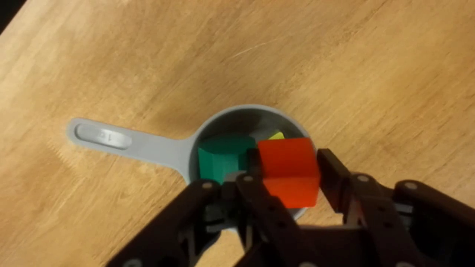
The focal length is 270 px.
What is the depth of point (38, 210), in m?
0.26
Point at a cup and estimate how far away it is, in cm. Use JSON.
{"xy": [139, 145], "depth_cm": 18.1}
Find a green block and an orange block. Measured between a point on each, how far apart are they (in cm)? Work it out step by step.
Green block: at (221, 149), depth ≈ 16.4 cm
Orange block: at (291, 172), depth ≈ 14.8 cm
Offset in the image plane ≈ 4.1 cm
Depth offset = 16.4 − 14.8 = 1.6 cm
Straight-line distance = √(offset in the image plane² + depth offset²) = √(4.1² + 1.6²) = 4.4 cm
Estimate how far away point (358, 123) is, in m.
0.22
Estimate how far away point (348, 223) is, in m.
0.12
